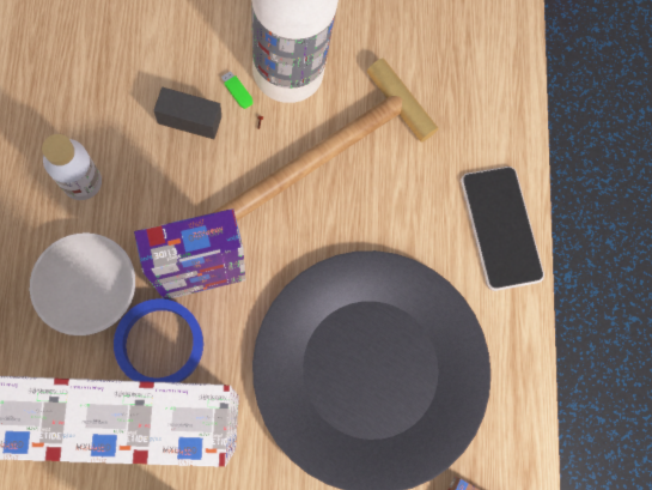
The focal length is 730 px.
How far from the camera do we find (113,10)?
90.0 centimetres

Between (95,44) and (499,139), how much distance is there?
0.510 metres

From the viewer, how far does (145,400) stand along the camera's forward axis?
0.524 meters

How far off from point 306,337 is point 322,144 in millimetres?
225

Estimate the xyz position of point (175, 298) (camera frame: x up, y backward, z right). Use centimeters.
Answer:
(-6.1, -82.5, -17.1)

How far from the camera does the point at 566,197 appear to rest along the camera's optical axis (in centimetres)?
173.3

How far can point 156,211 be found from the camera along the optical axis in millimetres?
847

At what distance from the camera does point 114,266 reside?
820 millimetres

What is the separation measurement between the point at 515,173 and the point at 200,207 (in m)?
0.380

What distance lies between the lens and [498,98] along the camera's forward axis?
3.019 feet

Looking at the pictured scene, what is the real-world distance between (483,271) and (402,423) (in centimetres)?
20.0

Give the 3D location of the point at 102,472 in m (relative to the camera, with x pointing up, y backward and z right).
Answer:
(-0.243, -0.776, -0.239)

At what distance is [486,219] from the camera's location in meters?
0.873

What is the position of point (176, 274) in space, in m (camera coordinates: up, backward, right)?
(-0.029, -0.712, -0.147)

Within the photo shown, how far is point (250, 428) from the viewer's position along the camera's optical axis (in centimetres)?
80.1

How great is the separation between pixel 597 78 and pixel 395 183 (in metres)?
1.149

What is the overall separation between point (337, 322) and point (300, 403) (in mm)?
99

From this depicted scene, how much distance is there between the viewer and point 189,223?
0.677 metres
